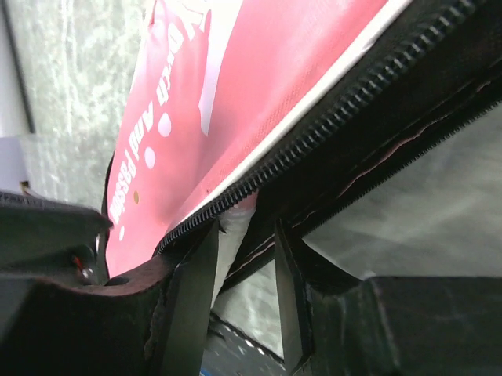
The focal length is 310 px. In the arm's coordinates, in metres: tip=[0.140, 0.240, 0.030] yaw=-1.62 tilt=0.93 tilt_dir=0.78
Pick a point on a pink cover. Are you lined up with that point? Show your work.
Pink cover: pixel (196, 129)
Where the gripper would land, going straight down: (246, 224)
Error right in the image ≈ -0.016 m
Error up in the image ≈ 0.045 m
Image right, in the arm's axes = (cos(yaw), sin(yaw)) = (cos(-1.62), sin(-1.62)) = (-0.049, -0.999)
Image up, in the arm's axes = (-sin(yaw), cos(yaw)) = (0.999, -0.049)
Move = error right · image right + error up · image up = -0.016 · (-0.049, -0.999) + 0.045 · (0.999, -0.049) = (0.046, 0.014) m
Goal = tip + move = (0.140, 0.240) + (0.046, 0.014) = (0.186, 0.254) m
Distance to move = √(0.046² + 0.014²) = 0.048 m
Lined up (within 0.02 m)? 0.048 ≥ 0.02, so no
